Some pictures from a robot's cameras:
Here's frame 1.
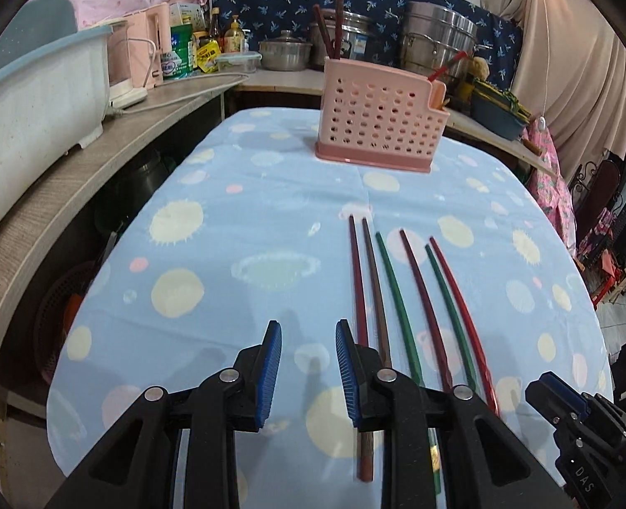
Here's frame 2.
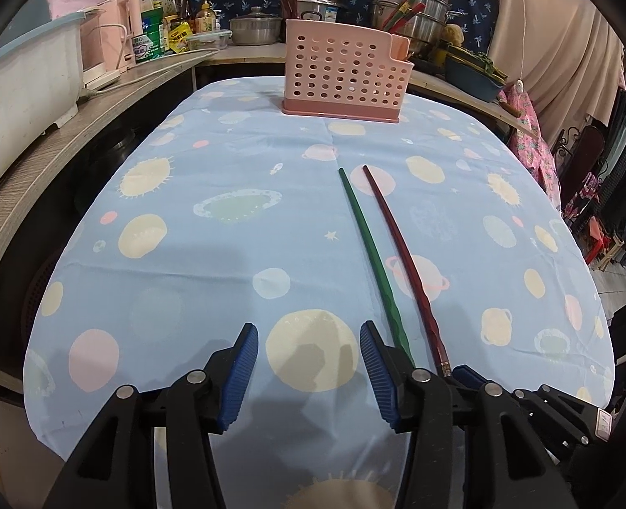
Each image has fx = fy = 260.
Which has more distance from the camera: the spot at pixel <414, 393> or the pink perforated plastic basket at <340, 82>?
Farther: the pink perforated plastic basket at <340, 82>
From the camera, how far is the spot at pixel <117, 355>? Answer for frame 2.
Approximately 0.120 m.
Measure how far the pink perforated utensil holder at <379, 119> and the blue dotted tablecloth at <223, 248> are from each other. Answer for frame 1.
roughly 0.258 m
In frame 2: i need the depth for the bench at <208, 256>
Depth: 0.173 m.
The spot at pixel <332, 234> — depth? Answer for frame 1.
About 0.248 m from the camera.
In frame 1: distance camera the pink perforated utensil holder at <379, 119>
Looks like 0.302 m.
